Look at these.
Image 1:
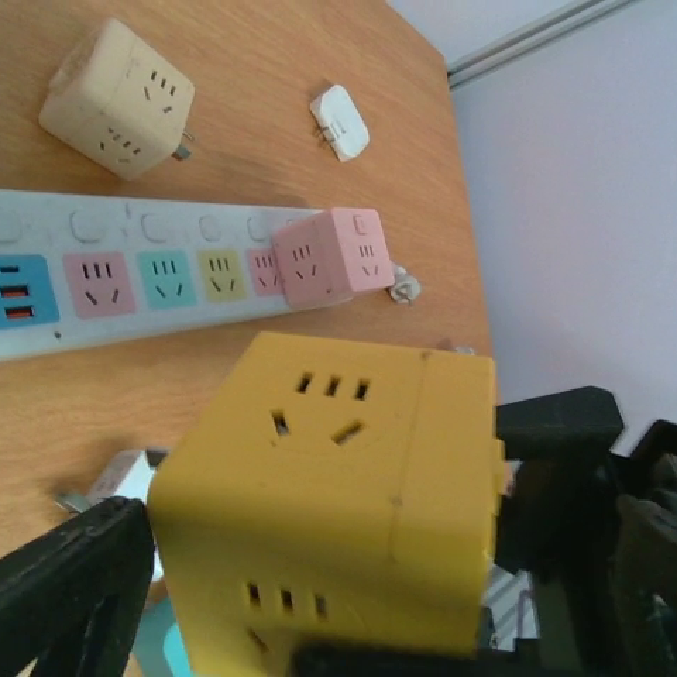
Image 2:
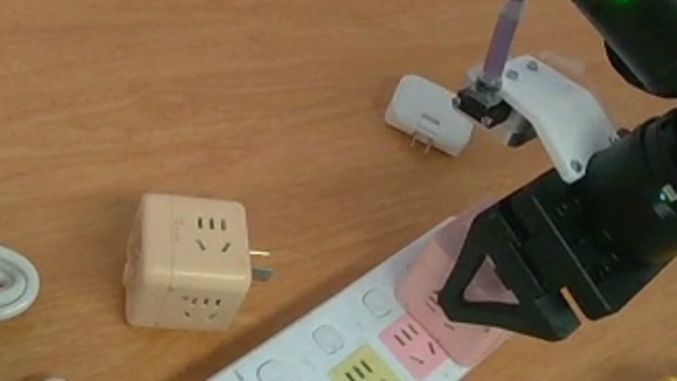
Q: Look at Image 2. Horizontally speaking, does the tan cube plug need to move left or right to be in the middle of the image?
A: right
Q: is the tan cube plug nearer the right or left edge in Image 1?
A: left
